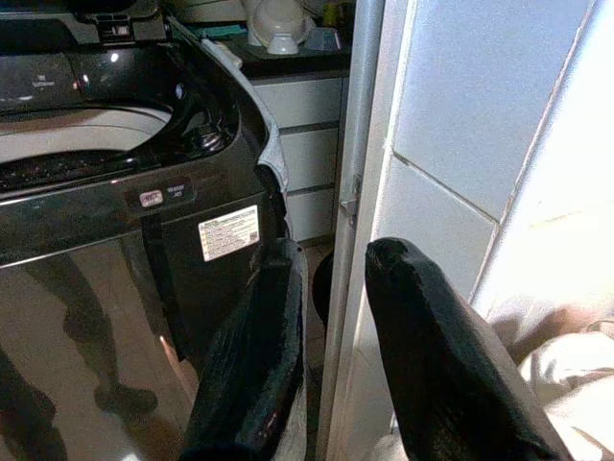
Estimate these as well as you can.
Operator: farther from camera: the spot at <106, 96> or the spot at <142, 264>?
Robot: the spot at <106, 96>
Operator: distance camera the spot at <586, 351>
Robot: around 9.7 inches
Operator: Please report the distance between the lens and the spot at <526, 343>.
Robot: around 12.5 inches
Operator: Not the pixel distance, the real one: how far is the spot at <526, 343> from the spot at <445, 146>?
Robot: around 7.2 inches
Operator: What's the additional depth of the spot at <46, 122> compared with the spot at <354, 440>?
Robot: around 5.9 inches
Operator: From where this photo was taken, how far away is the spot at <445, 146>?
Robot: around 10.4 inches
